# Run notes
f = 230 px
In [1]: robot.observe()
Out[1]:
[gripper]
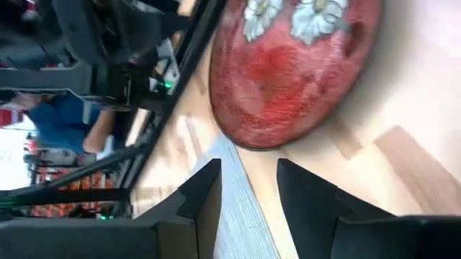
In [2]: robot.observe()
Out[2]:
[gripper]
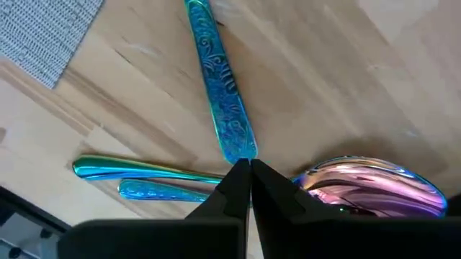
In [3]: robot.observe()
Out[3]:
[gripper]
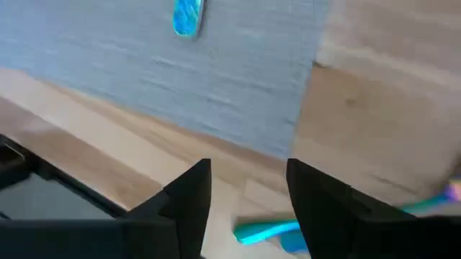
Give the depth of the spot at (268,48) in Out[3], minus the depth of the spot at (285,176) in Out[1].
1.9 inches
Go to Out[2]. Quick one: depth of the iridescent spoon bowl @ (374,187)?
4.7 inches
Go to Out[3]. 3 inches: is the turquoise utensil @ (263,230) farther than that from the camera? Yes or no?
yes
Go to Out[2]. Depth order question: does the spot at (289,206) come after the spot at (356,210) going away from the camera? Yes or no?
no
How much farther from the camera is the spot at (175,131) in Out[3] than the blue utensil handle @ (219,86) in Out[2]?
2.9 inches
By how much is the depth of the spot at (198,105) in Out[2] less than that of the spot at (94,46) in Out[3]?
2.9 inches
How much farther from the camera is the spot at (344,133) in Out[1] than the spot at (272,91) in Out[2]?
2.7 inches
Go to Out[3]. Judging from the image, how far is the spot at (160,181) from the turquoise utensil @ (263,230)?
3.9 inches
